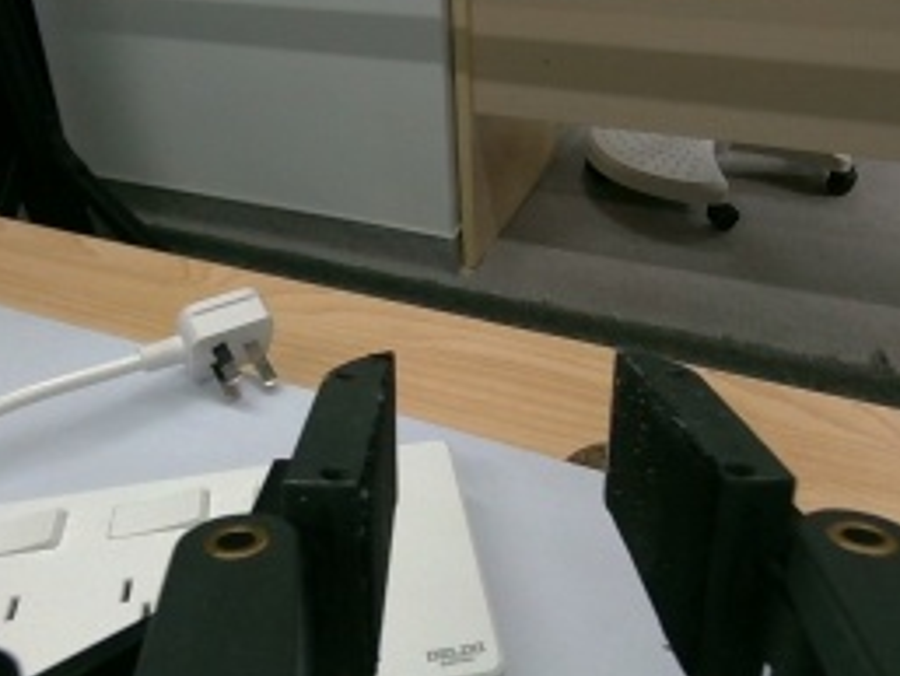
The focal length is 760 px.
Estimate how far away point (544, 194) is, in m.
1.79
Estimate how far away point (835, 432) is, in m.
0.31
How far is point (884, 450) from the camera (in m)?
0.30
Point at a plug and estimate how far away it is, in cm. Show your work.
Position in the image: (222, 323)
Edge pixels: (192, 358), (271, 332)
Size in the image = sqrt((271 - 192)^2 + (358 - 332)^2) = 83 px
Real size ≈ 3.3 cm
Distance from the camera = focal length * real size / size in the image = 760 * 3.3 / 83 = 30.2 cm
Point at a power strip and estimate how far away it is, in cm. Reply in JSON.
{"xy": [26, 576], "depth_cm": 21.7}
